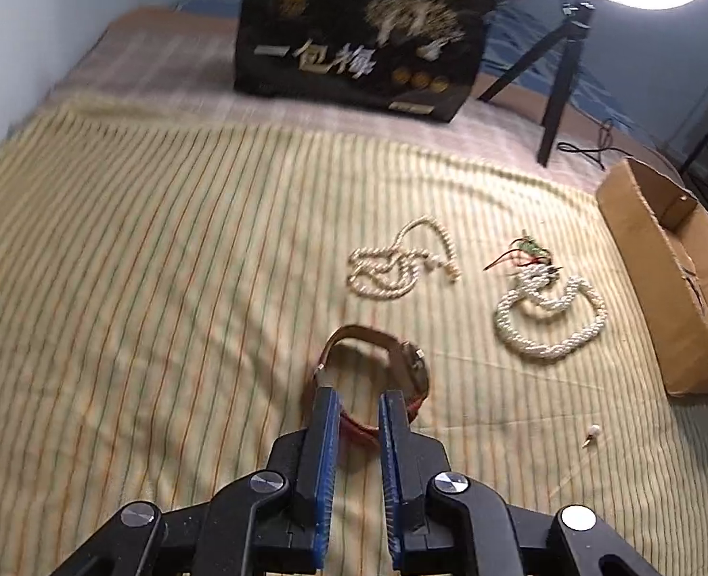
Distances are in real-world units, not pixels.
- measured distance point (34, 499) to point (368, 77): 41.2 centimeters.
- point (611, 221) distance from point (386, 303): 29.0 centimeters.
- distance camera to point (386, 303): 25.5 centimeters.
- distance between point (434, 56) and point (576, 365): 30.4 centimeters.
